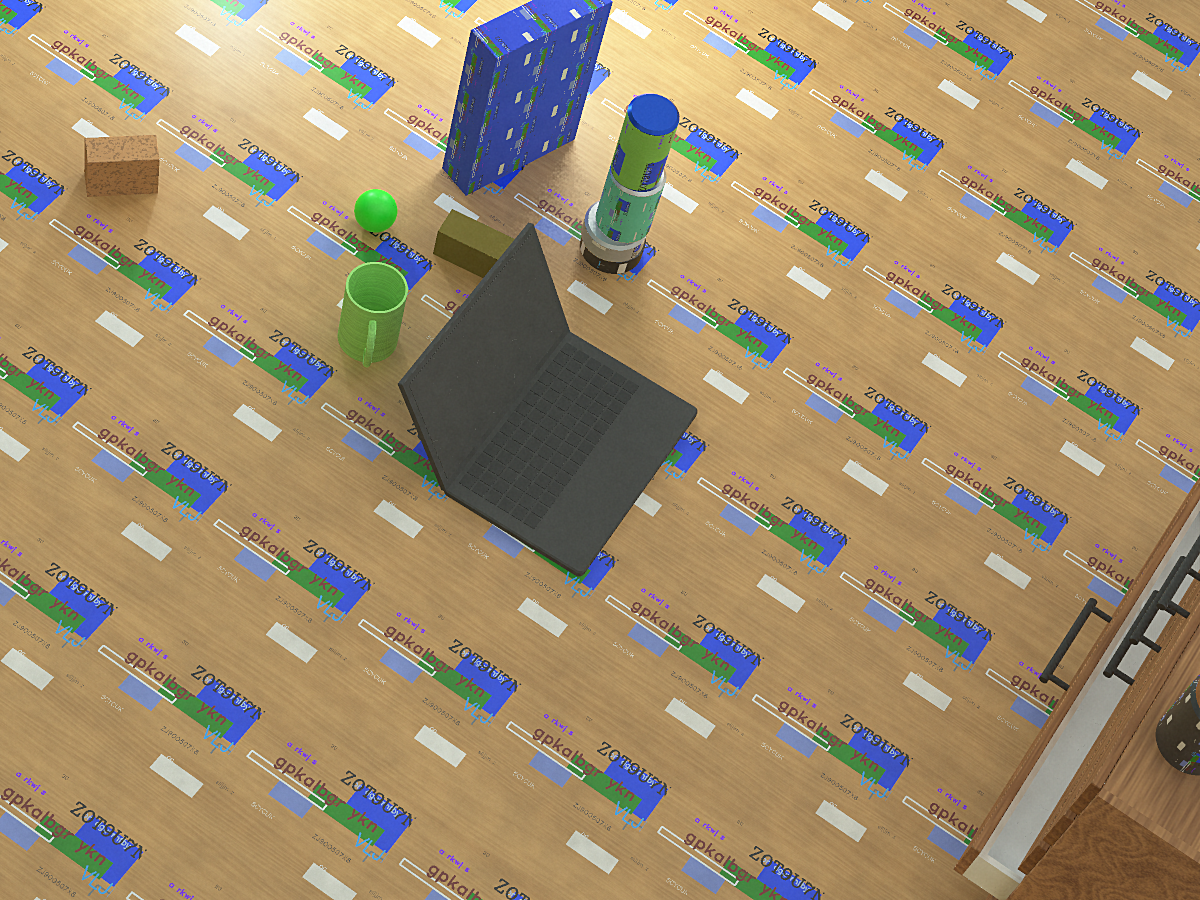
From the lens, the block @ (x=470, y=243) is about 326cm away.
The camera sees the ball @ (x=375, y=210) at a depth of 326cm.
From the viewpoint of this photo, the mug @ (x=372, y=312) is 310cm away.
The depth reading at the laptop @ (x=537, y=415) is 318cm.
